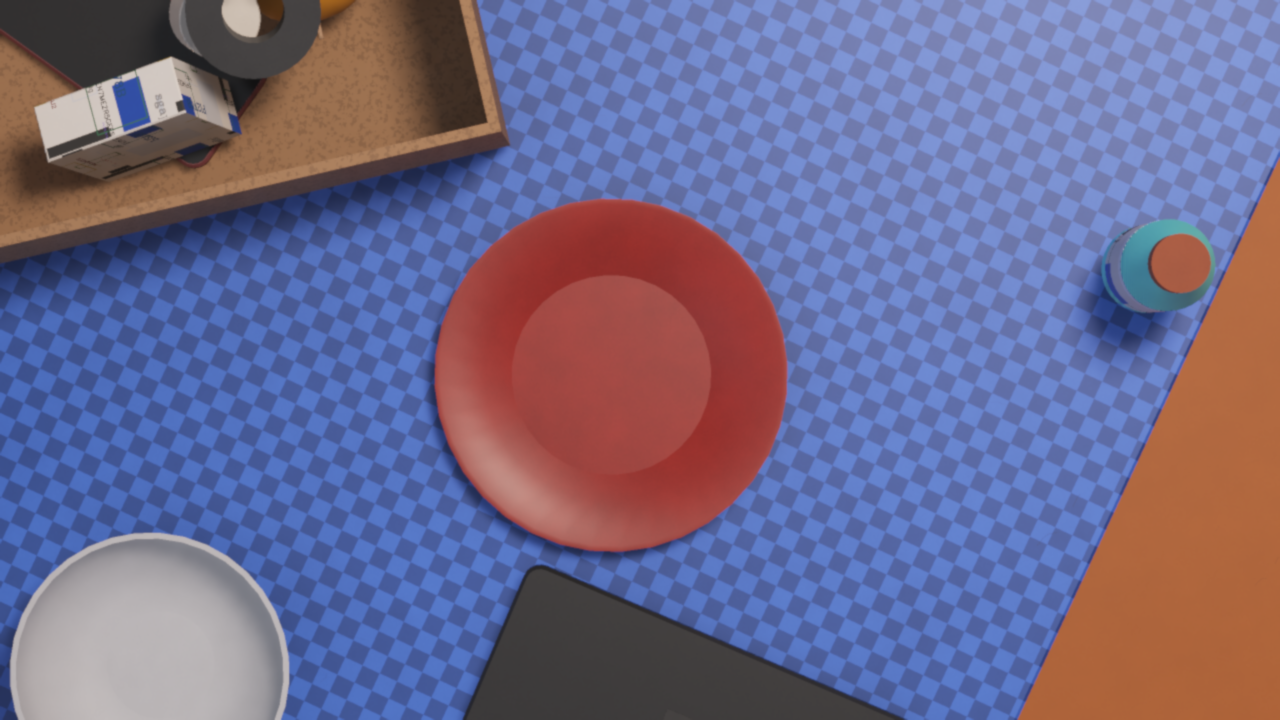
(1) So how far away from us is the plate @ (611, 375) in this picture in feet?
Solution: 6.0
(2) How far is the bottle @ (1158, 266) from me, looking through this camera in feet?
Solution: 5.6
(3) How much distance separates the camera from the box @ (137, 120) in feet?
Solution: 5.7
